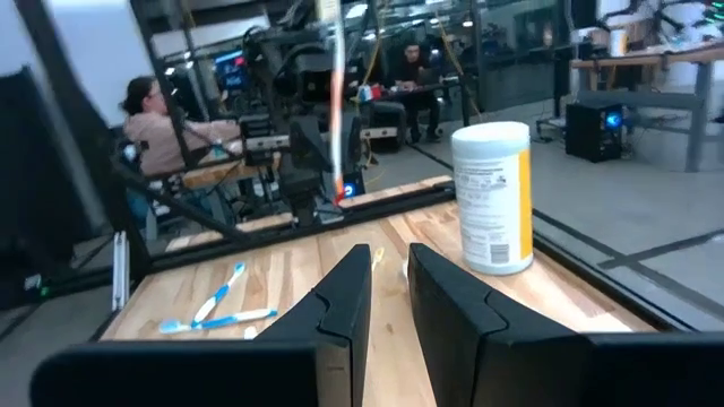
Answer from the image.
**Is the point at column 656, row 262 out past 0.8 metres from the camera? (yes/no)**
Yes

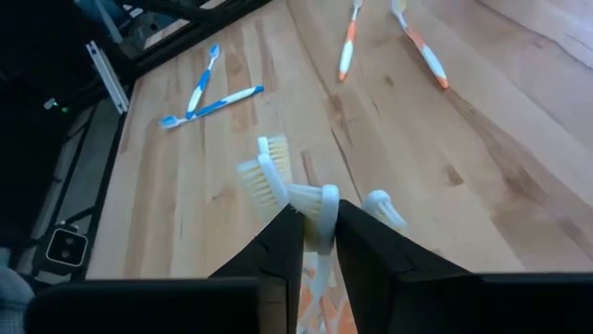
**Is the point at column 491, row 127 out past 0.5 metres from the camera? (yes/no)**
No

